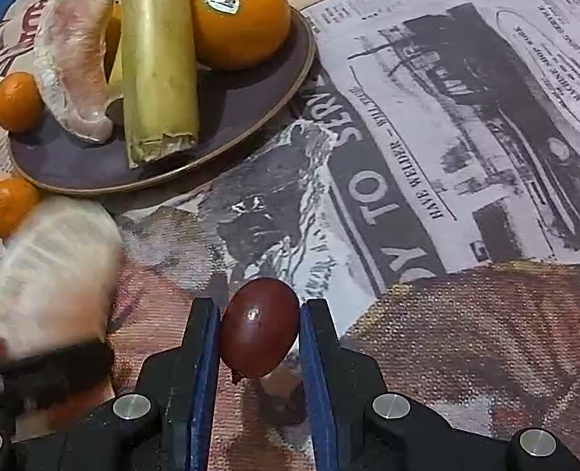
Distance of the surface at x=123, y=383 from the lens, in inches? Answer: 6.4
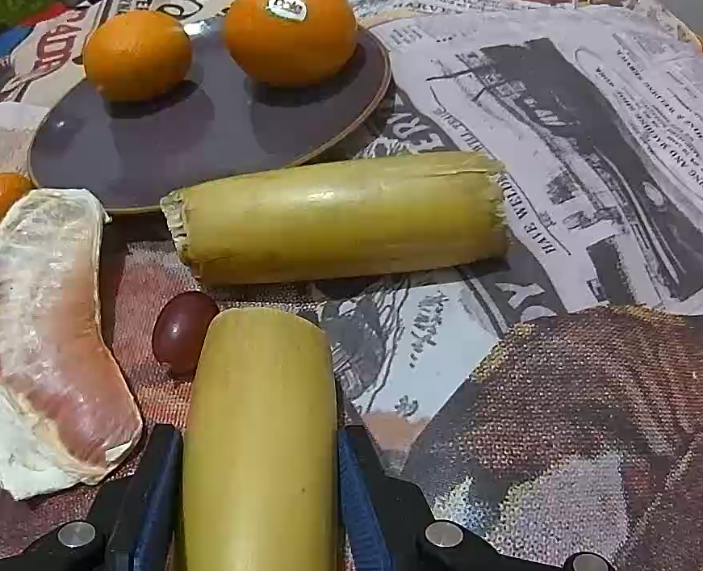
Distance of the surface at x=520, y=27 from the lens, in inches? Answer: 10.8
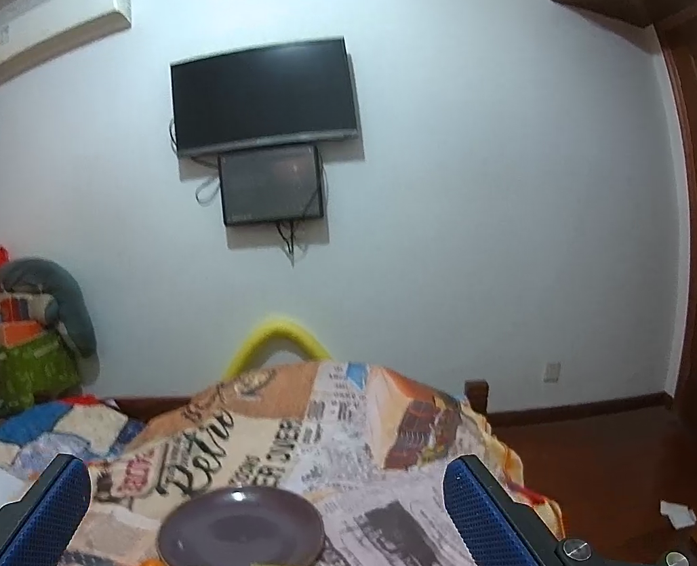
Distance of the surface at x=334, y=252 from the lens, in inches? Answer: 66.8
